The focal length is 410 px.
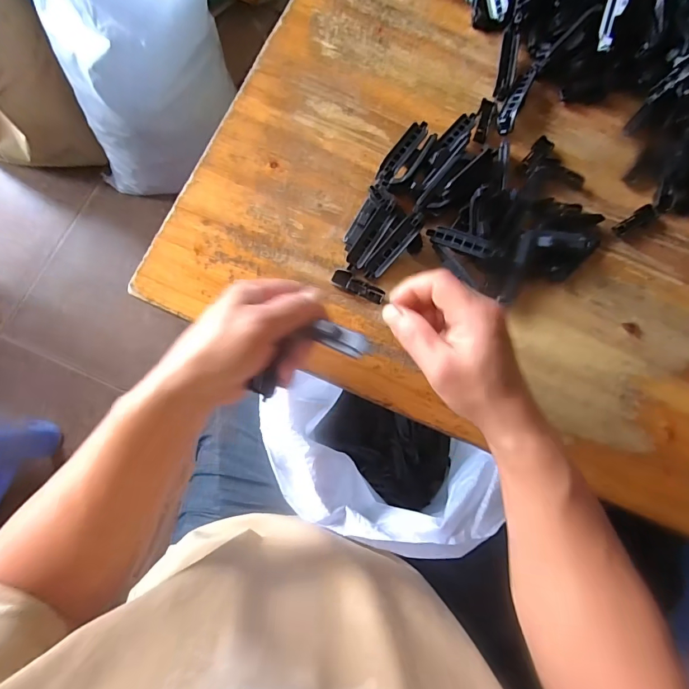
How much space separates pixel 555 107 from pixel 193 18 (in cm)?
72.6

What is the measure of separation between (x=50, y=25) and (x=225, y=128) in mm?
625

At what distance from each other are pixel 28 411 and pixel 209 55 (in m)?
0.979

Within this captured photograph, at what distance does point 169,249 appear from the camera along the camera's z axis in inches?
15.02

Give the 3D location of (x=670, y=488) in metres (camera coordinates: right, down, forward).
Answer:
(0.297, 0.131, 0.376)

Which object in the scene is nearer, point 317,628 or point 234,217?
point 317,628

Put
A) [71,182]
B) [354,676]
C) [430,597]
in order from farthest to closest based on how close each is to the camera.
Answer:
[71,182], [430,597], [354,676]

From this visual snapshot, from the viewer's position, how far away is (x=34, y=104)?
955 mm

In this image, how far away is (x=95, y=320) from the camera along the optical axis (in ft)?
3.915

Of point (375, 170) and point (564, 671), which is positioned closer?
point (564, 671)

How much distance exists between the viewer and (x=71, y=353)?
115.6 cm

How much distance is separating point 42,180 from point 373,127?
3.841ft

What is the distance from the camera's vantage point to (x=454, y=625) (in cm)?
33.7

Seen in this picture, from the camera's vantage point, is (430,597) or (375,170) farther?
(375,170)

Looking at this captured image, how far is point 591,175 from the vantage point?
1.490ft

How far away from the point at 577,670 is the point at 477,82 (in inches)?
20.84

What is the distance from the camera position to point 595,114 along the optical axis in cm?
45.9

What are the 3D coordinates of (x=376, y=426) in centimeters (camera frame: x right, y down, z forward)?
(5.3, 13.8, 69.3)

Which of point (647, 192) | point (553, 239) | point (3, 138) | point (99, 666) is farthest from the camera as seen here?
point (3, 138)

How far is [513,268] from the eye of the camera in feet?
1.314

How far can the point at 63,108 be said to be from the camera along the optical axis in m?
1.004

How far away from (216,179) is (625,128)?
444 millimetres

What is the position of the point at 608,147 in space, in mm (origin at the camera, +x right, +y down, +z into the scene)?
(289, -216, 453)
